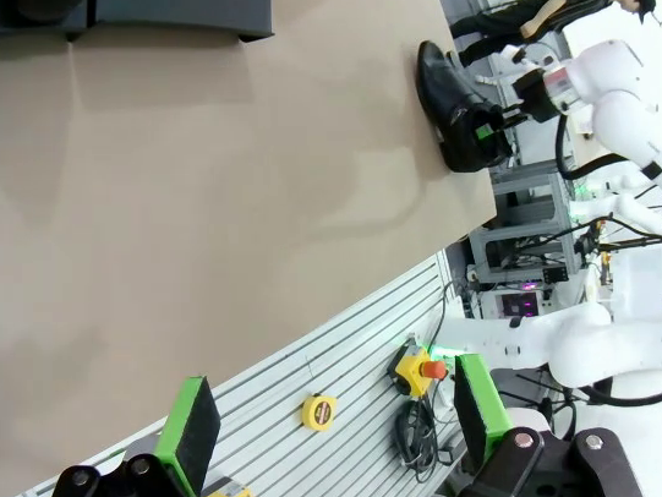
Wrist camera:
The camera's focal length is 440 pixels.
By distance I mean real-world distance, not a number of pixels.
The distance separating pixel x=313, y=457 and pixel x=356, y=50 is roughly 69 cm.
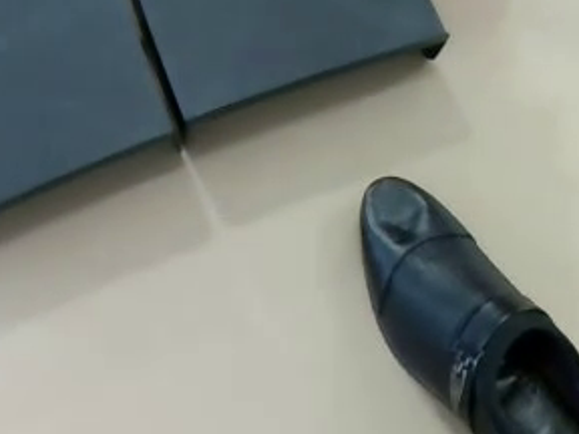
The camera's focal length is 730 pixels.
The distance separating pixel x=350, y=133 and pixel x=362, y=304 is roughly 14 cm.
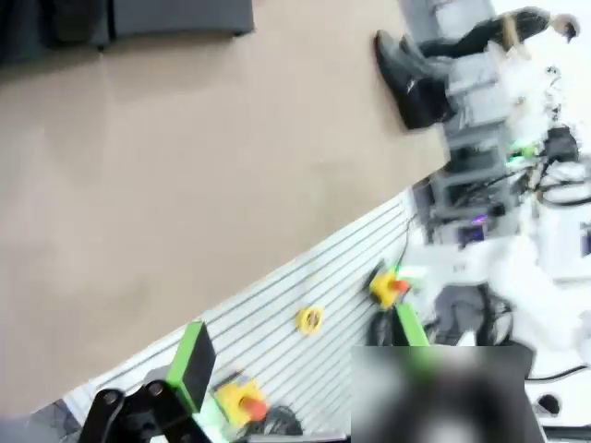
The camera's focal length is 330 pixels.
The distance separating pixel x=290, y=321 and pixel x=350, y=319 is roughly 20 cm.
